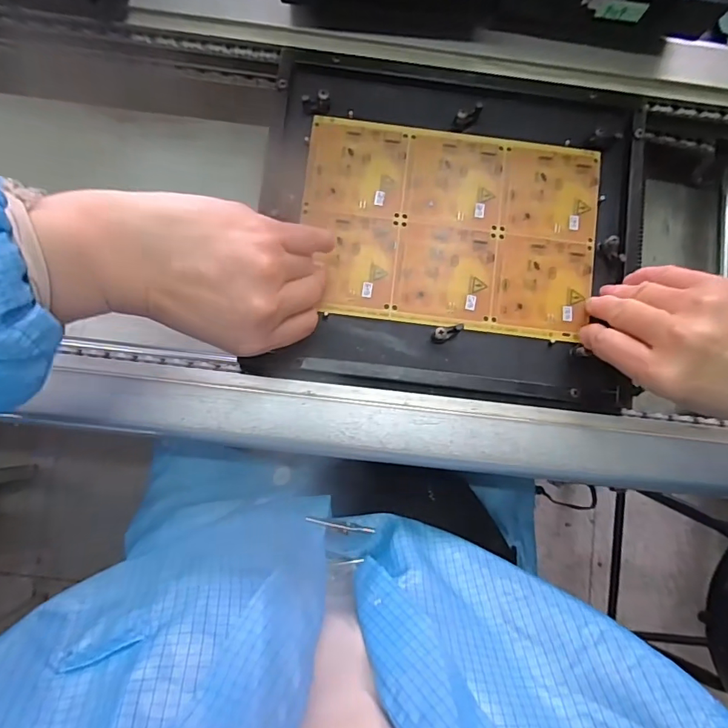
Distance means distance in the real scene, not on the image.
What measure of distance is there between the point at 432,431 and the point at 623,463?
13.8 cm

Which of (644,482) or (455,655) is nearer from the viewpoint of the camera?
(455,655)

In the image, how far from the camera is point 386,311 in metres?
0.33

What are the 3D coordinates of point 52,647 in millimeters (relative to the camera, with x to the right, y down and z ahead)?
(-142, 130, 214)

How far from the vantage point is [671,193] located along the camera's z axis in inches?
18.15

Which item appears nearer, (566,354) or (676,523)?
(566,354)

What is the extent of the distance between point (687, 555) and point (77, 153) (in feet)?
4.32

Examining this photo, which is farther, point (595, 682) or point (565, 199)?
point (565, 199)

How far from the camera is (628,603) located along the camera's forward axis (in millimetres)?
1034

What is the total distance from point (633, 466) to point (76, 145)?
55.0cm

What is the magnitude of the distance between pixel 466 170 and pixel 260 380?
211 millimetres

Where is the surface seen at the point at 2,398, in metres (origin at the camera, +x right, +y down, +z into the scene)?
(-0.161, 0.015, 0.208)

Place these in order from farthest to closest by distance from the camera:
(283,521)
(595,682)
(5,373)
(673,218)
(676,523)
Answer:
(676,523) → (673,218) → (283,521) → (595,682) → (5,373)

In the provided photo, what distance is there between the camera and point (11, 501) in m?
0.98

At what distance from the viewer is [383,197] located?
33.5cm

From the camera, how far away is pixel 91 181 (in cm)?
46.0

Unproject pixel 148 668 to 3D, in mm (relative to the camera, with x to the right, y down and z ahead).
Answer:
(-91, 128, 198)

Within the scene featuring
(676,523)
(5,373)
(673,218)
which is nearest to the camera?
(5,373)

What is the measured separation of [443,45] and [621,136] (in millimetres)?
149

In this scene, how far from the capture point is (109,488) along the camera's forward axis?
1026mm

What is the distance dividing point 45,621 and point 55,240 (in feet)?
0.59

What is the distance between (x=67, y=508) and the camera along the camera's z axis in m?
1.01

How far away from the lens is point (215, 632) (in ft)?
0.72
